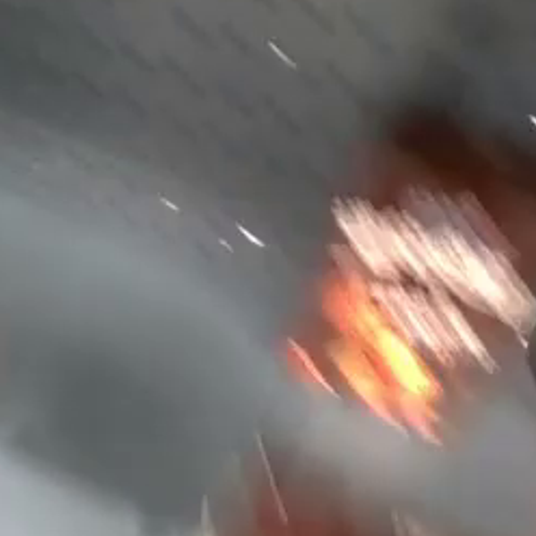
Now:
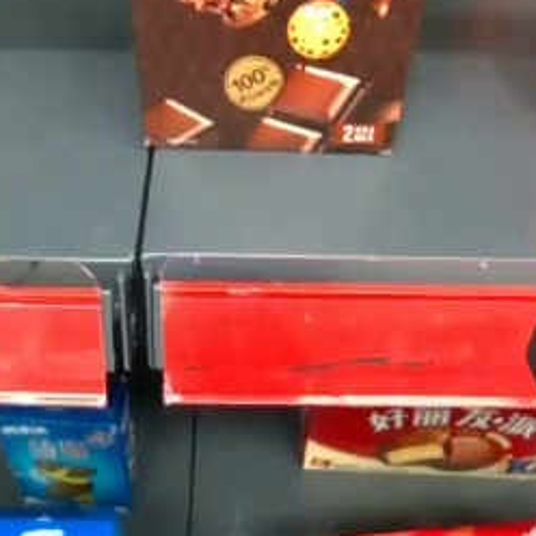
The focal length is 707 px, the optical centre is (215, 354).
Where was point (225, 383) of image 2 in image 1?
out of view
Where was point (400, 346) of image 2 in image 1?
out of view
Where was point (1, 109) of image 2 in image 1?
out of view
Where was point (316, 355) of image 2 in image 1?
out of view
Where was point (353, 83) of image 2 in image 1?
out of view
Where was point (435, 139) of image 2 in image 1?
out of view
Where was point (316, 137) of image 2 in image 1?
out of view
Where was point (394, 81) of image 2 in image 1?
out of view
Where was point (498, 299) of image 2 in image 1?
out of view
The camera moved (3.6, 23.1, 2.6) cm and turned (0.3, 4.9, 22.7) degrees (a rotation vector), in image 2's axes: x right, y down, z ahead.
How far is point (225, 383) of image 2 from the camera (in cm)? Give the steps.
Same point in image 1: out of view, so can't triangulate
Depth ≈ 23.0 cm
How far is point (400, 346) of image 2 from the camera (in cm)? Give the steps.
Same point in image 1: out of view, so can't triangulate
Depth ≈ 22.2 cm
